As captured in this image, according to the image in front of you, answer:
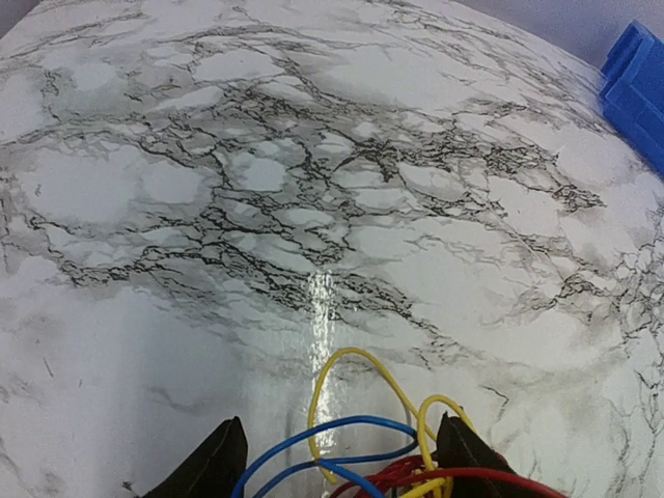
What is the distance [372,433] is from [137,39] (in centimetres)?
29.3

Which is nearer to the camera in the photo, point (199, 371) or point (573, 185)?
point (199, 371)

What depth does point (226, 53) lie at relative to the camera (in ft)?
0.672

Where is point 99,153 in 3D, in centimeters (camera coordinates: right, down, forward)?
(-12.6, -5.4, 15.0)

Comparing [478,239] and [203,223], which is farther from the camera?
[478,239]

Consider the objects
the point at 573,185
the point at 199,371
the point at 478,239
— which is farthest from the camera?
the point at 573,185

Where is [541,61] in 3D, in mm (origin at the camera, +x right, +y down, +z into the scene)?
(243, -233, 328)

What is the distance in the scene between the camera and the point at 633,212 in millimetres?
232

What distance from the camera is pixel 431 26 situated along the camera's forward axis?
0.292 meters

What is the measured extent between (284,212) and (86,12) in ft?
0.990

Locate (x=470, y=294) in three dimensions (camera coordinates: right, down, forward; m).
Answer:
(0.062, 0.018, 0.156)

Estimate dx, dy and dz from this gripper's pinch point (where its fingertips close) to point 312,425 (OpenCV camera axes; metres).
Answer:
(-0.010, 0.009, 0.024)

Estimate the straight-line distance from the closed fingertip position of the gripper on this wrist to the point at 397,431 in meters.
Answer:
0.039

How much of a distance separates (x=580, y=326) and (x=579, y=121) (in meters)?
0.234

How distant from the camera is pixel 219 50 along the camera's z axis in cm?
20.5

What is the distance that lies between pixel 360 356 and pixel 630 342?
7.16 inches

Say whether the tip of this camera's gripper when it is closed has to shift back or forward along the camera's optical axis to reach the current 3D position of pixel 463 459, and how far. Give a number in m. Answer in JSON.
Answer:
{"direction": "back", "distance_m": 0.021}

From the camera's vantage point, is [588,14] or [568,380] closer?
[568,380]

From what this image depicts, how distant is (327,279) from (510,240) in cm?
10.7

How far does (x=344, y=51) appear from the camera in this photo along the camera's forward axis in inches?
9.09

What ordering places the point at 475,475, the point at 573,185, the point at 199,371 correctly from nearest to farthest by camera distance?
the point at 475,475 → the point at 199,371 → the point at 573,185

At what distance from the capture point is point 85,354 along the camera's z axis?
0.109m

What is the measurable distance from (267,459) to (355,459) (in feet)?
0.105

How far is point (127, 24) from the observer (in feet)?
0.684

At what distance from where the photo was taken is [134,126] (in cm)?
16.2

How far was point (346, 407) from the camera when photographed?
123 mm

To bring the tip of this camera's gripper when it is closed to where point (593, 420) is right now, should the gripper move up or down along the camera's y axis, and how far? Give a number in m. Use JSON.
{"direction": "down", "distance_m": 0.034}
